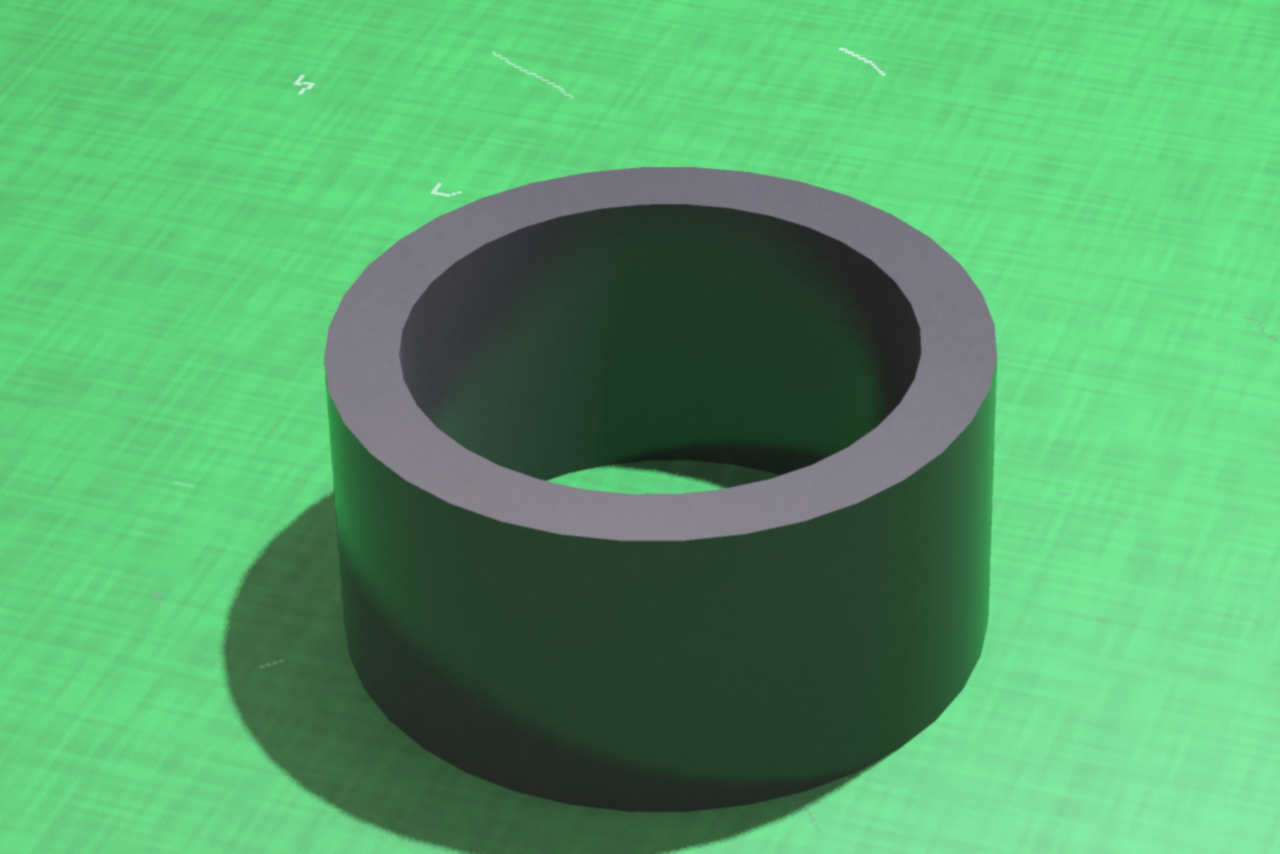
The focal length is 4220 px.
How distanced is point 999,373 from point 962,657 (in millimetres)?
84

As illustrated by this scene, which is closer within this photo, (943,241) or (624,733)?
(624,733)

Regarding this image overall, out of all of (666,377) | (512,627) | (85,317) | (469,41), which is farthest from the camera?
(469,41)

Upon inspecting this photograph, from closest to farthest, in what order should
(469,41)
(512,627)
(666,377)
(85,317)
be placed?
(512,627), (666,377), (85,317), (469,41)

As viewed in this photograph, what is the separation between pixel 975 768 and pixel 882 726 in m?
0.015

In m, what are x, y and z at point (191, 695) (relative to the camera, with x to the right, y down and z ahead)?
(-0.066, 0.040, 0.626)

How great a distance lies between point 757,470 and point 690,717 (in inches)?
3.39

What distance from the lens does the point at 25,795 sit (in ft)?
1.993

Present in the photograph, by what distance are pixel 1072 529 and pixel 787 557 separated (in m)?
0.089

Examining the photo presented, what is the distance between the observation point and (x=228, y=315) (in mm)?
710

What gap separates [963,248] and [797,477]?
146mm

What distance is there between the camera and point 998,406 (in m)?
0.683

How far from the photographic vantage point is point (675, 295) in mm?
654

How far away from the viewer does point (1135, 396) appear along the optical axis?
68.5 cm

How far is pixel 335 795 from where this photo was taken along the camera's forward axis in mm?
606

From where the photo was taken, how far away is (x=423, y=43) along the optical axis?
784mm

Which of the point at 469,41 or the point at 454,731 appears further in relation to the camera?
the point at 469,41

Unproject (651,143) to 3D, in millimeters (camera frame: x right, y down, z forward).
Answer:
(2, -51, 753)

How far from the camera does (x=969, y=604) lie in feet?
2.021

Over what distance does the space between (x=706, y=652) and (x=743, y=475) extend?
0.285 ft

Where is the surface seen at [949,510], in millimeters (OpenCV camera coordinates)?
(44, 12, 598)

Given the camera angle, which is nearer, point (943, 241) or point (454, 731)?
point (454, 731)

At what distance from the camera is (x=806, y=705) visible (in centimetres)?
59.6
